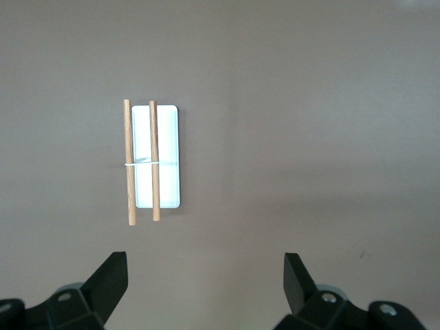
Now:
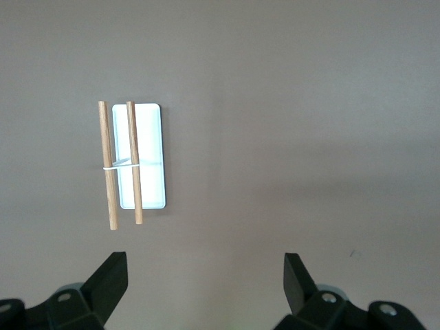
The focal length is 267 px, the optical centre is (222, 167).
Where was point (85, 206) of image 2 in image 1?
[101, 204]
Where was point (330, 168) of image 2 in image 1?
[340, 170]
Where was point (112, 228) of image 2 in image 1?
[131, 224]
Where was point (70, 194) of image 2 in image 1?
[86, 192]
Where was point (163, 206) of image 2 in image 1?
[177, 206]
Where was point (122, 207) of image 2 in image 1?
[137, 205]
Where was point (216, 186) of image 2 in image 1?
[230, 186]
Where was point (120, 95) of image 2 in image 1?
[140, 97]
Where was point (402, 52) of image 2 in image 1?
[408, 61]
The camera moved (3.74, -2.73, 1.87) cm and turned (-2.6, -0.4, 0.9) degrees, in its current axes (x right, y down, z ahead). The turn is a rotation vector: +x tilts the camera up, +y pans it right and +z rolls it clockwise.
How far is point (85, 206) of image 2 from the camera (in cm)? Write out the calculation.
In image 1: (101, 204)
Lens distortion: small
Corrected for the turn = (101, 204) rotated by (2.6, 0.4, -0.9) degrees = (104, 193)
Parallax in x = 104 - 85 = 19 px
Pixels from centre = 104 - 222 = -118 px
Depth = (focal length * move right - pixels from centre * move ahead) / parallax = (267 * 3.74 - (-118) * 1.87) / 19 = (998.58 - (-220.66)) / 19 = 1219.24 / 19 = 64.2 cm
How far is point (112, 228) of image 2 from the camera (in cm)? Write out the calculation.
In image 1: (131, 224)
Lens distortion: small
Corrected for the turn = (131, 224) rotated by (2.6, 0.4, -0.9) degrees = (135, 213)
Parallax in x = 135 - 112 = 23 px
Pixels from centre = 135 - 222 = -87 px
Depth = (focal length * move right - pixels from centre * move ahead) / parallax = (267 * 3.74 - (-87) * 1.87) / 23 = (998.58 - (-162.69)) / 23 = 1161.27 / 23 = 50.5 cm
